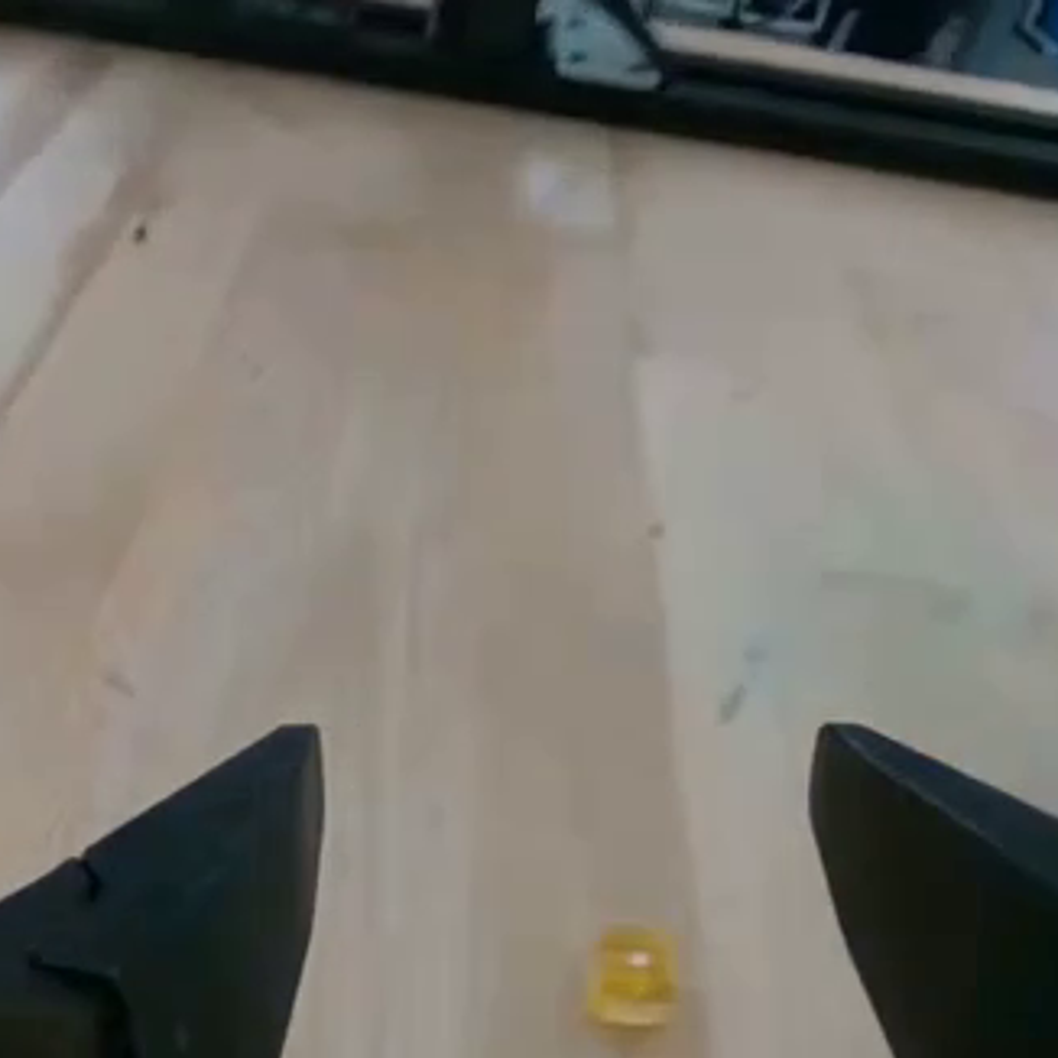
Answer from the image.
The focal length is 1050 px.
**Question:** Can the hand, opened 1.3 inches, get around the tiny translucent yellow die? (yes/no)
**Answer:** yes

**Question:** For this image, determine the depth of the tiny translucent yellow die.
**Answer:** 7.6 inches

